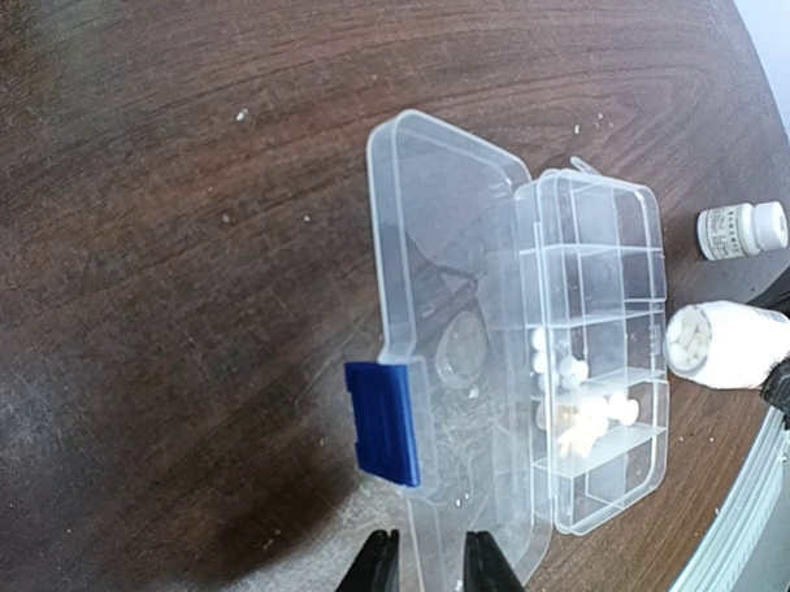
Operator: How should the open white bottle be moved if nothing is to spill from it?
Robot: Keep its mouth tilted upward and move it slowly, since it is open and full of small white pieces.
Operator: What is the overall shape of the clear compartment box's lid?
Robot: It is a long rectangle with rounded corners.
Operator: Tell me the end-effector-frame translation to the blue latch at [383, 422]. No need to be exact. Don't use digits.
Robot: one centimetre to the left, three centimetres up, one centimetre forward
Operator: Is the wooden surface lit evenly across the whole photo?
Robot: No, there are darker, shadowed areas, such as on the left side.
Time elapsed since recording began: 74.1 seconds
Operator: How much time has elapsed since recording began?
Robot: 74.1 seconds have elapsed since recording began.
